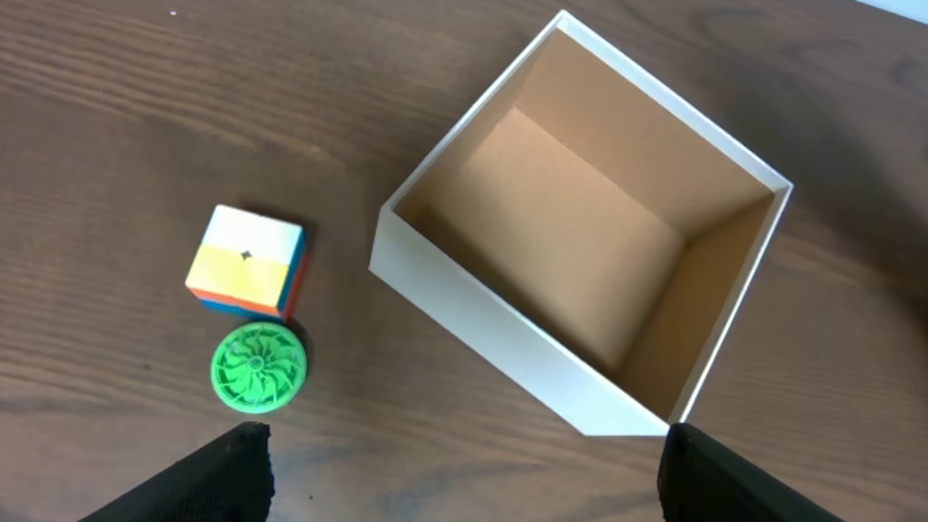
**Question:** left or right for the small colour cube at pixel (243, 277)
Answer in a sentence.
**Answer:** Horizontally, the small colour cube at pixel (243, 277) is offset from the gripper to the left.

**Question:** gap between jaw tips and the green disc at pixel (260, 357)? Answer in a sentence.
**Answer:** Right now, the green disc at pixel (260, 357) is 22.5 cm from the gripper tips.

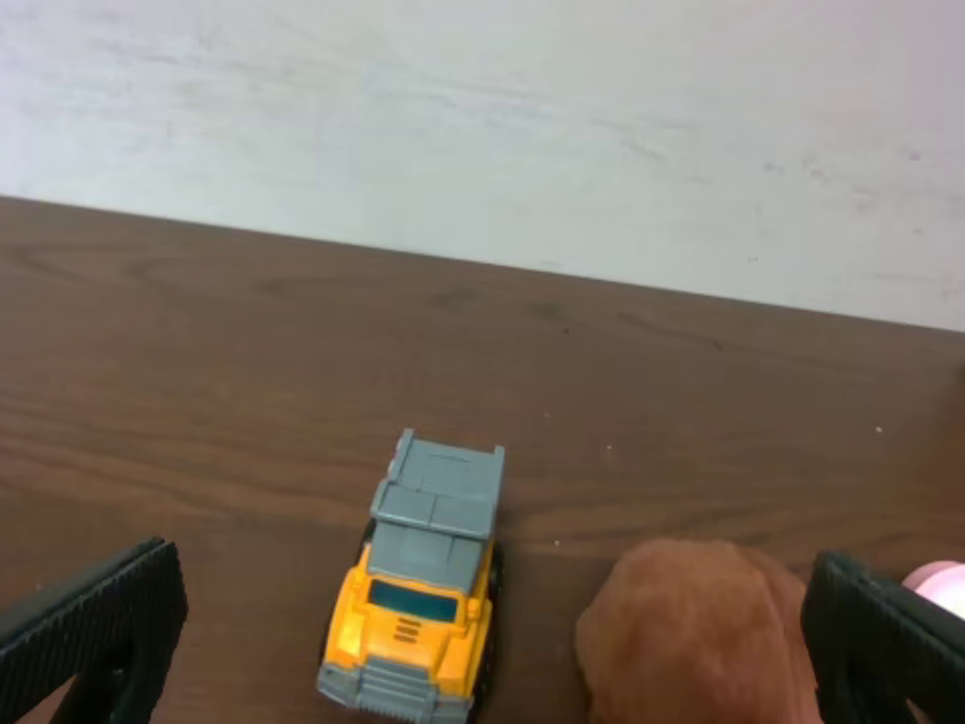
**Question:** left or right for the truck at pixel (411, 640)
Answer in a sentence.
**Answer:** Horizontally, the truck at pixel (411, 640) is offset from the gripper to the left.

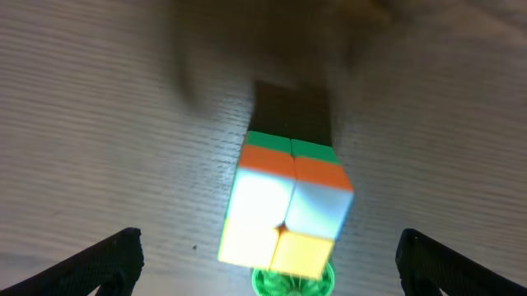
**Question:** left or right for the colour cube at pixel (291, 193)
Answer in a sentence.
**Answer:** Horizontally, the colour cube at pixel (291, 193) is offset from the gripper to the right.

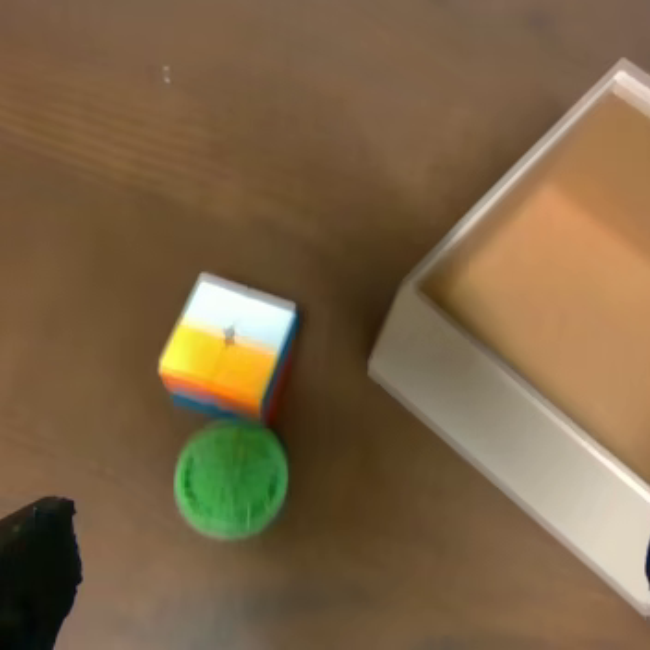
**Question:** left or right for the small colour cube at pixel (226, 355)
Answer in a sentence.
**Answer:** Horizontally, the small colour cube at pixel (226, 355) is offset from the gripper to the left.

